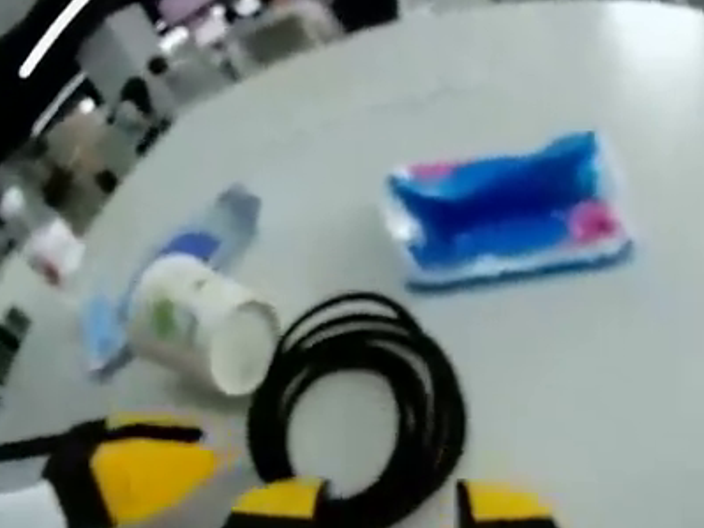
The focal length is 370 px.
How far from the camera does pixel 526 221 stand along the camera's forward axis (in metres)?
0.197

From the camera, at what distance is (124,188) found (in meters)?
0.696

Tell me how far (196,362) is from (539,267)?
17.9cm

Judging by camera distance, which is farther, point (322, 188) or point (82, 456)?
point (322, 188)

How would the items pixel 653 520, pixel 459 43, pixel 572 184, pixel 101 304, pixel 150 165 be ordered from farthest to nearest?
pixel 150 165
pixel 459 43
pixel 101 304
pixel 572 184
pixel 653 520

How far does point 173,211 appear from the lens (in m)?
0.439

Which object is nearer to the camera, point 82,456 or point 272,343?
point 82,456

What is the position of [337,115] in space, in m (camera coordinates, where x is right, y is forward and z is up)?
(-0.019, 0.429, 0.180)

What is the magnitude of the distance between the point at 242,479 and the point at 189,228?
0.257 metres

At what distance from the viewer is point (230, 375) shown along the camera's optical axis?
0.575ft

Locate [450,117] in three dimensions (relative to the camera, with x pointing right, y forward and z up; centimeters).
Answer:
(8.9, 32.7, 14.1)

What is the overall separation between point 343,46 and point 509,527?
90.3cm

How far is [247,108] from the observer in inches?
25.58

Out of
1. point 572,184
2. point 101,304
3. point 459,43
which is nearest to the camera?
point 572,184

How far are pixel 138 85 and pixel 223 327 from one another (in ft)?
10.091

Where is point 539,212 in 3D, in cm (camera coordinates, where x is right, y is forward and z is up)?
(10.7, 19.7, 3.2)

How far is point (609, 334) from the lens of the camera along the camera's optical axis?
141 millimetres

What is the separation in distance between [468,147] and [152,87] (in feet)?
9.633

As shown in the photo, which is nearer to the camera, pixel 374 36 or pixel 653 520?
pixel 653 520

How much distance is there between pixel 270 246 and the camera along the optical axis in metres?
0.286

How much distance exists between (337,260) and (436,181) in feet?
0.278

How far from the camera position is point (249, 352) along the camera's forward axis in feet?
0.610

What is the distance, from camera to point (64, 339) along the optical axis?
364mm
